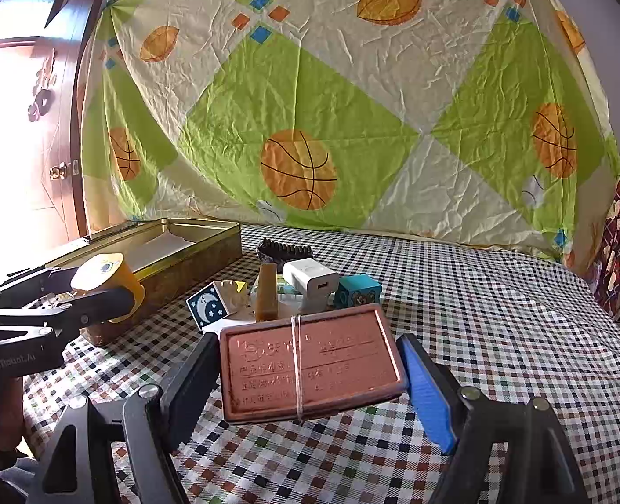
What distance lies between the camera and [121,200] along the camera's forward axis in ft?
2.136

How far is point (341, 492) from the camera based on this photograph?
97 millimetres

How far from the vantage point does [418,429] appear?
0.436ft

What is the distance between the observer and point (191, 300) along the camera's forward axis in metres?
0.222

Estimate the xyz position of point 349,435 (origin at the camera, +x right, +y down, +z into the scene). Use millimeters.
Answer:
(25, 111, 136)

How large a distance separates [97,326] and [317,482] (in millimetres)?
224

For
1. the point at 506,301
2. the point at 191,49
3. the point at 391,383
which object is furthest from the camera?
the point at 191,49

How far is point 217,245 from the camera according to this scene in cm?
35.9

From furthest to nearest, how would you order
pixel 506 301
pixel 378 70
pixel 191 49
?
pixel 191 49
pixel 378 70
pixel 506 301

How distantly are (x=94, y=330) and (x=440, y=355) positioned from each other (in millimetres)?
316

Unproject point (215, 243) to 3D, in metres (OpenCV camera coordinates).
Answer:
(-0.130, -0.012, 0.354)

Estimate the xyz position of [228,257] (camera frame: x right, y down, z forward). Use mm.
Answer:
(-121, 8, 386)

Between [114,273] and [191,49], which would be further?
[191,49]

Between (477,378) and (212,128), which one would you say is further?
(212,128)

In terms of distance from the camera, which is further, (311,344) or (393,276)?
(393,276)

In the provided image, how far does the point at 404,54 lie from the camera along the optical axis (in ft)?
1.262

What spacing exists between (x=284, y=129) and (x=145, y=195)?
1.384 feet

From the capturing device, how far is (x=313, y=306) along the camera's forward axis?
0.259 m

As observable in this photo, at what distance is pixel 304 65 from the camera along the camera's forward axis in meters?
0.435

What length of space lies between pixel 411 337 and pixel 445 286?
10.55 inches

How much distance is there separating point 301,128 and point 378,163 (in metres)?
0.158

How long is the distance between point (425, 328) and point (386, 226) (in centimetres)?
29.4

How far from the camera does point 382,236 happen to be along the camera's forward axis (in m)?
0.526
